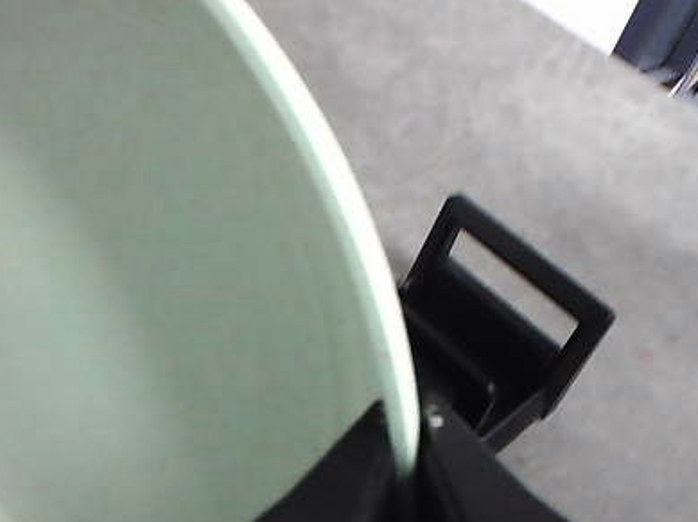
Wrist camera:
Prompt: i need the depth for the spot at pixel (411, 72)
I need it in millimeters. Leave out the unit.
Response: 770

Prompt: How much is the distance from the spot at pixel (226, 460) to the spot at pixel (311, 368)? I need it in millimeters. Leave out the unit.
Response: 37

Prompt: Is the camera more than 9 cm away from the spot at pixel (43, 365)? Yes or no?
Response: yes

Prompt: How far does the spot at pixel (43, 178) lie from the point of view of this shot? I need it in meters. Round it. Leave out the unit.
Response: 0.17

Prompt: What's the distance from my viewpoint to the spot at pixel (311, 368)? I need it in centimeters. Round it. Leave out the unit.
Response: 14

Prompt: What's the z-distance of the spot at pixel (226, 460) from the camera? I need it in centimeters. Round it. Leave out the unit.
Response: 17

